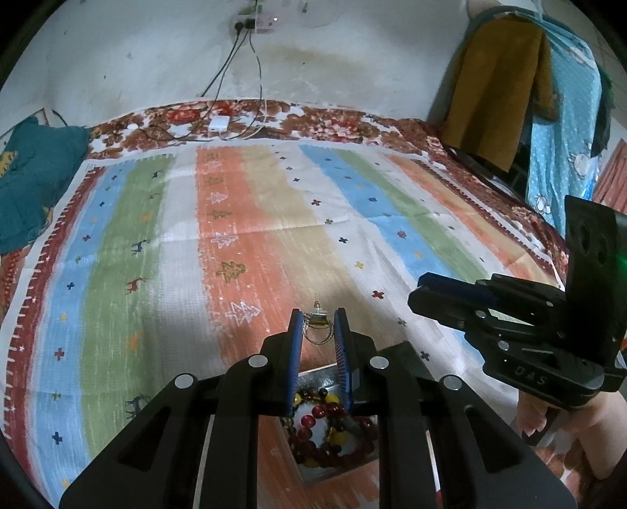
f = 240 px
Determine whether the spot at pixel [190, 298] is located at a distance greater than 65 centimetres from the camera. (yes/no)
no
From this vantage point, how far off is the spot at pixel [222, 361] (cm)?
22.0
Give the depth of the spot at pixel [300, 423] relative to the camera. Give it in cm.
18.3
